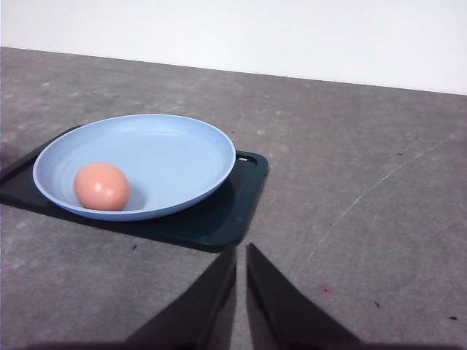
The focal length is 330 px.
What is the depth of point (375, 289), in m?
0.25
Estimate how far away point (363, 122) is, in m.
0.52
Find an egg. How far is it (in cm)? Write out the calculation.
Position in the image: (101, 186)
Opposite edges: (74, 186), (129, 186)
Size in pixels = 129 - 74 = 55 px
Physical size: about 4.5 cm
Distance from the camera = focal length * physical size / size in pixels = 330 * 4.5 / 55 = 27.0 cm
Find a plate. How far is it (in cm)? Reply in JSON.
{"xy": [174, 158], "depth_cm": 38.2}
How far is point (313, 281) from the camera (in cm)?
25.7
